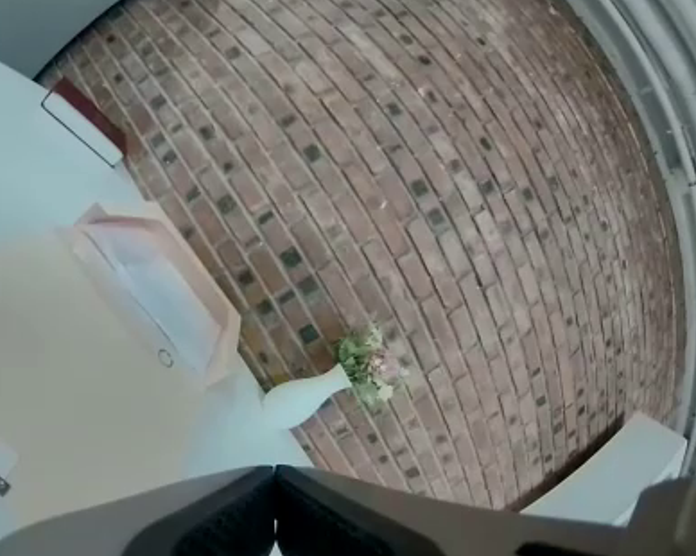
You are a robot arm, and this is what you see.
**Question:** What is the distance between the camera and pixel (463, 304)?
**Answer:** 0.801m

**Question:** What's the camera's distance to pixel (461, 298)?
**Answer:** 0.800m

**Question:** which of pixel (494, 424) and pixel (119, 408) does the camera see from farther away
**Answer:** pixel (494, 424)

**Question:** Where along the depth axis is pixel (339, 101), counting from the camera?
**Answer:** 0.736m

